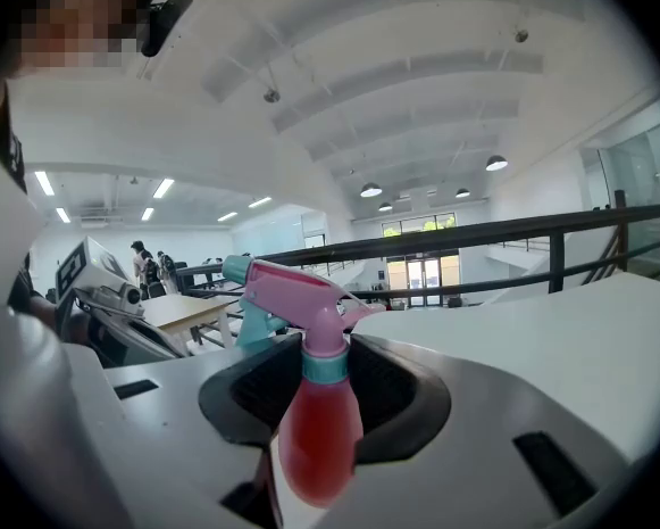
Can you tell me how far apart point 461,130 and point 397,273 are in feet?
19.116

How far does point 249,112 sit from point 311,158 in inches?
91.05

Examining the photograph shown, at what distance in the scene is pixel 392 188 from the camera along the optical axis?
6342 mm

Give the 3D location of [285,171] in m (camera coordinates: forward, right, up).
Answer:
(3.770, -1.080, 2.265)

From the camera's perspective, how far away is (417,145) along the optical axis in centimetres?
397.3

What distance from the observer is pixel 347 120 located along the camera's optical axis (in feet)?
10.359

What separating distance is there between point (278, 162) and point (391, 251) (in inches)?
154.52

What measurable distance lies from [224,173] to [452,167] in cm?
688.7

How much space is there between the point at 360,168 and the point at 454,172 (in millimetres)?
3652

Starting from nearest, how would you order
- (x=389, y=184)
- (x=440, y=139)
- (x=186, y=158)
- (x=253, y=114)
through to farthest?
(x=186, y=158) < (x=253, y=114) < (x=440, y=139) < (x=389, y=184)

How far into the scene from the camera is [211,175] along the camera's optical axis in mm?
2299

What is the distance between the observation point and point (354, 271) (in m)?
7.198

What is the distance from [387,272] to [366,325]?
24.670 ft

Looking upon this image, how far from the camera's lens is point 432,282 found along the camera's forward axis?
6.725 meters

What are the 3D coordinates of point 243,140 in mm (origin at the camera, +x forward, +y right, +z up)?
(2606, -1653, 2351)

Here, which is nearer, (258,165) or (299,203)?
(258,165)

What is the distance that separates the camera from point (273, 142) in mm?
3236

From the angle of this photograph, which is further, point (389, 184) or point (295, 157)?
point (389, 184)

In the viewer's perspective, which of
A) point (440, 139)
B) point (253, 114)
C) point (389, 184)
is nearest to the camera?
point (253, 114)

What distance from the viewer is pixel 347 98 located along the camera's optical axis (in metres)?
2.435

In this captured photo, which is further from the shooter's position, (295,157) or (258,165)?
(295,157)

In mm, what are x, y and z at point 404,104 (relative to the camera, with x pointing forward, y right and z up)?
(2619, 1615, 3367)

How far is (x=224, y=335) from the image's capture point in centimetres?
106.0
